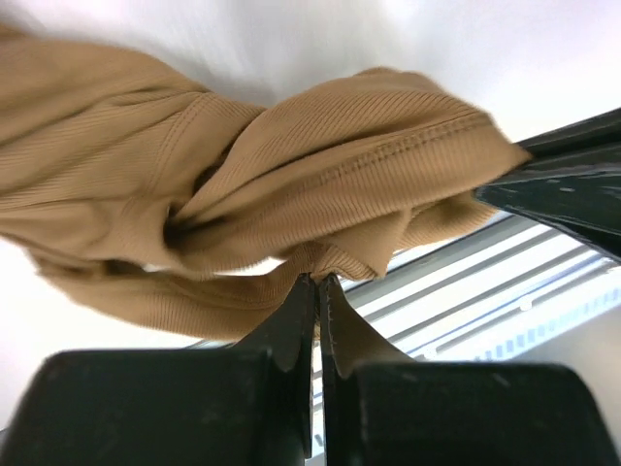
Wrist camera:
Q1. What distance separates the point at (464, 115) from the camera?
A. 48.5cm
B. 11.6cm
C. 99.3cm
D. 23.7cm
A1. B

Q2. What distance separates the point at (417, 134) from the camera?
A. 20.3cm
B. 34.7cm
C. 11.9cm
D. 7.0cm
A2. C

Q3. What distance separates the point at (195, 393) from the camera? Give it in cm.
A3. 3.2cm

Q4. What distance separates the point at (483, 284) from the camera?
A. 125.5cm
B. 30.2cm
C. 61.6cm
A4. B

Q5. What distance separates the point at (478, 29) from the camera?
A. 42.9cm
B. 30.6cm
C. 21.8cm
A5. C

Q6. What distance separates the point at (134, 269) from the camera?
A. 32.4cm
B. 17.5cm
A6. B

